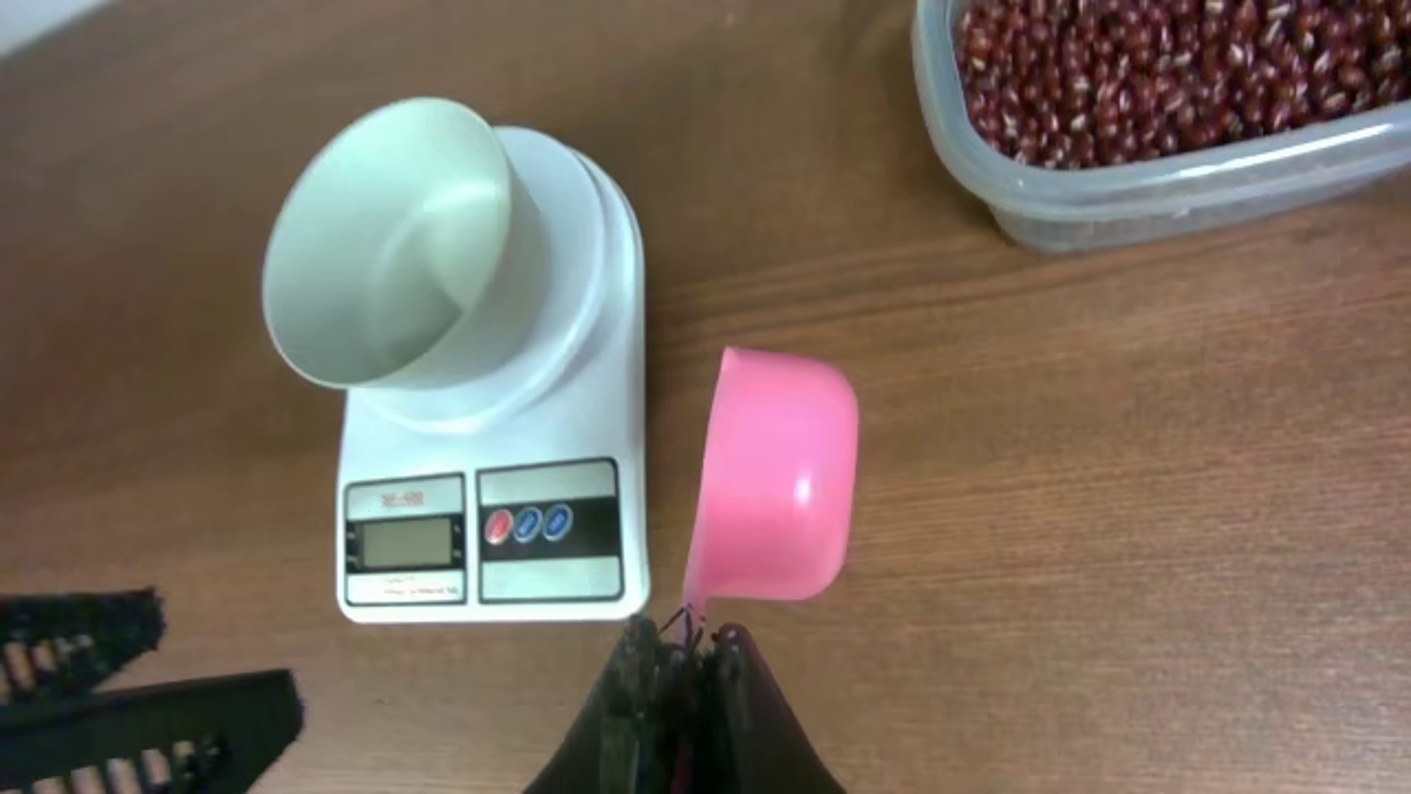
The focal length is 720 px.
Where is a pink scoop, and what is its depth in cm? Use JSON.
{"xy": [781, 437], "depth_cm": 10.5}
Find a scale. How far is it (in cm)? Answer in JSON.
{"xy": [492, 475], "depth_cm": 30.4}
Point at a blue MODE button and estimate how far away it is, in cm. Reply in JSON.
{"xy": [561, 514], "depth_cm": 29.0}
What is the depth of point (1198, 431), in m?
0.23
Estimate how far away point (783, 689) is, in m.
0.26
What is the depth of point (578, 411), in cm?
29.4
